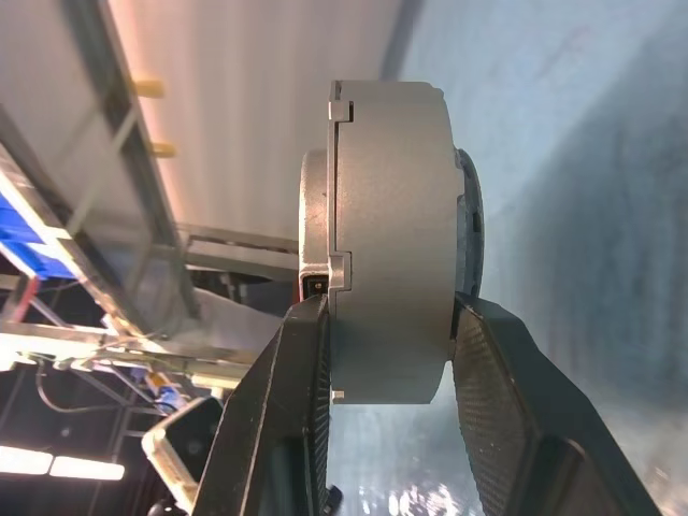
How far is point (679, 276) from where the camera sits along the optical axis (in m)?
0.106

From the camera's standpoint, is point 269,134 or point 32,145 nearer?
point 32,145

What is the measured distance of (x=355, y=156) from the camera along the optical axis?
91mm

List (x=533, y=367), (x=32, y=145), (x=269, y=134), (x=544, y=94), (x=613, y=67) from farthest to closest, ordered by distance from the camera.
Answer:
(x=269, y=134), (x=32, y=145), (x=544, y=94), (x=613, y=67), (x=533, y=367)

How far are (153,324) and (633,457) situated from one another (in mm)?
972

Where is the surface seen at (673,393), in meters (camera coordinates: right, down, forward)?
(0.082, 0.033, 0.103)

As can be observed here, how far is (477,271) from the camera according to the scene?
10.5 cm

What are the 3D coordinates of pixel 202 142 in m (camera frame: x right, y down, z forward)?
(-0.275, -0.234, 0.847)

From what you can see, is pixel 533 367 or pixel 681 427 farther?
pixel 681 427

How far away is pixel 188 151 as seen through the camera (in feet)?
2.819

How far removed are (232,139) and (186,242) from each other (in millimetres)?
330

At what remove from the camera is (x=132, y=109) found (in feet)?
2.281

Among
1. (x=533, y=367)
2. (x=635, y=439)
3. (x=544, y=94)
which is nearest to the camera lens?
(x=533, y=367)

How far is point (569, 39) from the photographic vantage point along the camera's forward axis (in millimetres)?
174

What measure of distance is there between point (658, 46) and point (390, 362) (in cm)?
12.4

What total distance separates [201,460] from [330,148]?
216 millimetres

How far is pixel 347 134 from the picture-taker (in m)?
0.093

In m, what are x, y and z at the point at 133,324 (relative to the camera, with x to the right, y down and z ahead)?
(-0.410, 0.131, 0.837)

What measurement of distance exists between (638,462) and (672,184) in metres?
0.074

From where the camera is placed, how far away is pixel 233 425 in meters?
0.063

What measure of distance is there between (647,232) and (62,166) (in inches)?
22.81

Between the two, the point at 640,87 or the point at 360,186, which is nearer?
the point at 360,186

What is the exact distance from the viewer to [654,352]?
0.110 metres
